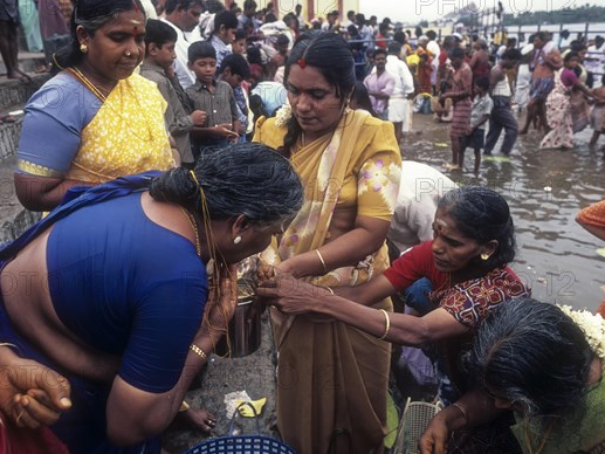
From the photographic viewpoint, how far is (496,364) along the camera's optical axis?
1.65m

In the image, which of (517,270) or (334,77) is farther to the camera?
(517,270)

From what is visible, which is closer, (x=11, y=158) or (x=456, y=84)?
(x=11, y=158)

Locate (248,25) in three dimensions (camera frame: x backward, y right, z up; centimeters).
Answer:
(-1072, -112, 420)

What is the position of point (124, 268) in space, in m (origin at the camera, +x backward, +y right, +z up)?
(-1.33, -0.46, -0.11)

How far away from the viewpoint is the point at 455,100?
8.42 m

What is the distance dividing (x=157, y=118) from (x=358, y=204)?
103 centimetres

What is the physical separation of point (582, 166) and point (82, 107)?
873 centimetres

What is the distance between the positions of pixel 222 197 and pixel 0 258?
0.75m

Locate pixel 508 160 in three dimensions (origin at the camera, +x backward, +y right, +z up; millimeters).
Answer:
(-9215, 3654, 1174)

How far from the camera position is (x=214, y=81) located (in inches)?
179

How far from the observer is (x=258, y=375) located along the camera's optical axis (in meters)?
3.13

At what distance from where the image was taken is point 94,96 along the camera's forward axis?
7.09ft

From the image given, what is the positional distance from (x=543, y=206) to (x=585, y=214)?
405cm

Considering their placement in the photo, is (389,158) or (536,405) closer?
(536,405)

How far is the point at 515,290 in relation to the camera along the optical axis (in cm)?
200

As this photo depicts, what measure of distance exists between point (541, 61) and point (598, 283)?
8.13 m

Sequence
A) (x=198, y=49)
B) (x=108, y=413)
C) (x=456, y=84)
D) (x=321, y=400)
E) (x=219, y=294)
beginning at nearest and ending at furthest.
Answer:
(x=108, y=413)
(x=219, y=294)
(x=321, y=400)
(x=198, y=49)
(x=456, y=84)

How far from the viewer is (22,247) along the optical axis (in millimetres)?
1525

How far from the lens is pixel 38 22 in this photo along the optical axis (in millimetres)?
8287

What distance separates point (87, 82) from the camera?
7.09 feet

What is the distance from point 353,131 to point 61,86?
121 cm

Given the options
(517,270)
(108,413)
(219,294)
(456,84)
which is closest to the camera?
(108,413)
